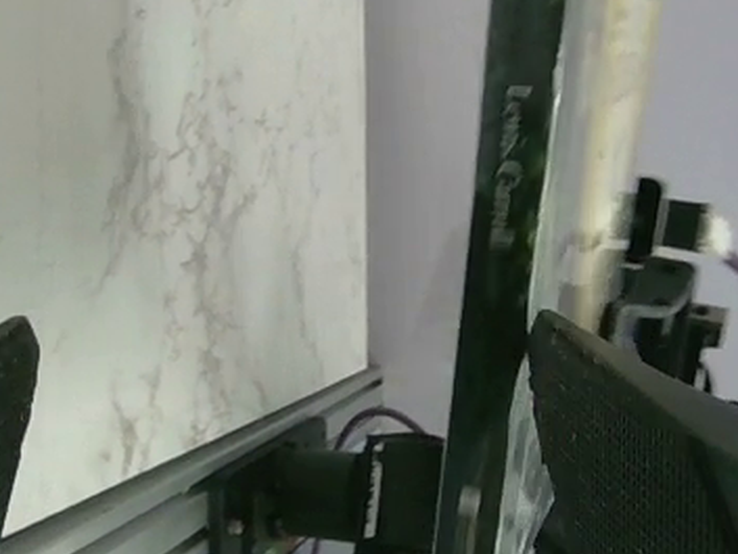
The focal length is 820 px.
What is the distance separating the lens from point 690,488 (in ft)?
0.31

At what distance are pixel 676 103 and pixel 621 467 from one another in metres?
0.76

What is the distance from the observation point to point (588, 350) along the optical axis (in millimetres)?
129

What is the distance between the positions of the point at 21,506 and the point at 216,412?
0.19 meters

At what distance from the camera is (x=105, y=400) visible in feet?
1.33

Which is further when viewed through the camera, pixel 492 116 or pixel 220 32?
pixel 220 32

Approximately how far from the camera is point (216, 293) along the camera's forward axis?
0.52 meters

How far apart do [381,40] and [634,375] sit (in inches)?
31.37

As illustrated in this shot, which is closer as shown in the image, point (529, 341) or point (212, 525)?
point (529, 341)

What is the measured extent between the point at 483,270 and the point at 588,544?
58 millimetres

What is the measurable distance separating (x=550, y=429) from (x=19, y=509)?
0.28 meters

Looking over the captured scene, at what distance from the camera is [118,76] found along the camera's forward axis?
16.16 inches

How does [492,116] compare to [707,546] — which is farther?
[492,116]

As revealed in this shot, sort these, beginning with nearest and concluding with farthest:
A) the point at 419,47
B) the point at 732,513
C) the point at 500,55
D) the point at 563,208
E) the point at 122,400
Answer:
the point at 732,513 < the point at 500,55 < the point at 563,208 < the point at 122,400 < the point at 419,47

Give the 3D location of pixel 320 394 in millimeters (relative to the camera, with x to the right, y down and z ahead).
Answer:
(-43, 101, 717)

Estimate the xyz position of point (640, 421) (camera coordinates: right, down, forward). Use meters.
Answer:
(0.033, 0.018, 0.106)

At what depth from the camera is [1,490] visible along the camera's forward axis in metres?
0.13

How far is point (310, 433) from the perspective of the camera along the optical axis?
66.6 centimetres

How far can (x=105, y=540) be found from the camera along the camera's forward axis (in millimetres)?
409

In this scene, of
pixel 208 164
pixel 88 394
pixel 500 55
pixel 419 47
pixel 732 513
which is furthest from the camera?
pixel 419 47

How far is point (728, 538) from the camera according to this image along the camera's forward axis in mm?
87

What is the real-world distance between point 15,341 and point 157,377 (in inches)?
12.86

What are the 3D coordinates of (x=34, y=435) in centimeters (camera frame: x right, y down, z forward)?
(-14.9, 7.1, 35.4)
